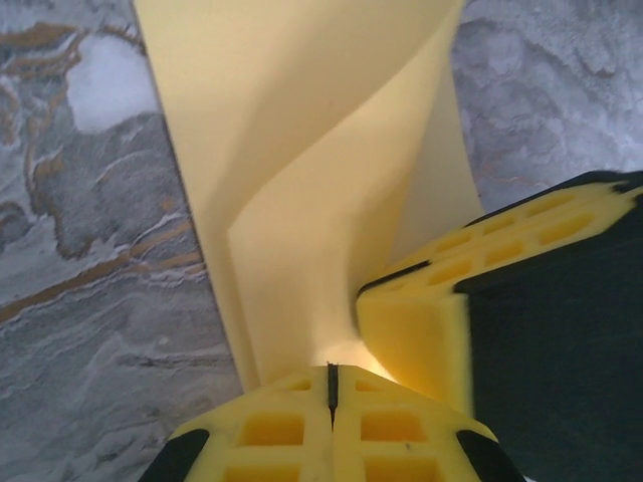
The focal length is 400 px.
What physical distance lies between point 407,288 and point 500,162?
8.3 centimetres

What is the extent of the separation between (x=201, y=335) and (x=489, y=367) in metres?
0.06

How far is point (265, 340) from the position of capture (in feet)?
0.31

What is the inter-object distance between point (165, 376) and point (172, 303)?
0.050 feet

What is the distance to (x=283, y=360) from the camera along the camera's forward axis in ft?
0.32

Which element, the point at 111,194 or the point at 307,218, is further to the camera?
the point at 307,218

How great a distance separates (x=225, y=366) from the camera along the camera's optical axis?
0.294 feet

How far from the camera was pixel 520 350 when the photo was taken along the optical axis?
0.227 ft

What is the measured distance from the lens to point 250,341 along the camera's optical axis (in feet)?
0.30

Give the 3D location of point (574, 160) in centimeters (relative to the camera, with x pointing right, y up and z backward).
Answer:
(11.1, 3.7, -17.6)

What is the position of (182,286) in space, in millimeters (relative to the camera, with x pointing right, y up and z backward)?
(-31, -10, -84)

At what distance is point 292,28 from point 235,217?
50 millimetres

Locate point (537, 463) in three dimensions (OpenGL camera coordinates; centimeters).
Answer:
(4.0, -4.2, -7.4)

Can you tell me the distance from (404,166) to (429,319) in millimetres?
57

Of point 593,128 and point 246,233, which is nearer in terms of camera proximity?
point 246,233

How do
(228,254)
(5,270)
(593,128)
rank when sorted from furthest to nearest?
(593,128) → (228,254) → (5,270)

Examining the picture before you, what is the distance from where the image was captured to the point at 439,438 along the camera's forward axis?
60 mm

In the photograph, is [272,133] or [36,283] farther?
[272,133]

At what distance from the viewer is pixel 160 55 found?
8.1cm

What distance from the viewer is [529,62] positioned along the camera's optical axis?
15.5 centimetres

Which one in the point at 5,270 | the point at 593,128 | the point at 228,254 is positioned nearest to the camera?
the point at 5,270

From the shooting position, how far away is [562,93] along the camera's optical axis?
169mm
